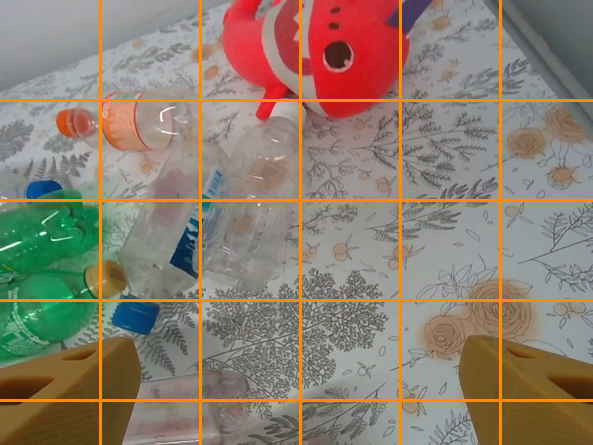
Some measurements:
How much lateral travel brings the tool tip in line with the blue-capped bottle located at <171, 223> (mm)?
left: 100
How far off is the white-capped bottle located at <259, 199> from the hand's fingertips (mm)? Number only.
186
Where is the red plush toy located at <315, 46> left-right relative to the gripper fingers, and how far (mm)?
right: 14
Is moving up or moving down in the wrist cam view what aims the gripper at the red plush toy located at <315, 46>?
up
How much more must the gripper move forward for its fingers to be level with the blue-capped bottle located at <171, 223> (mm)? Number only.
189
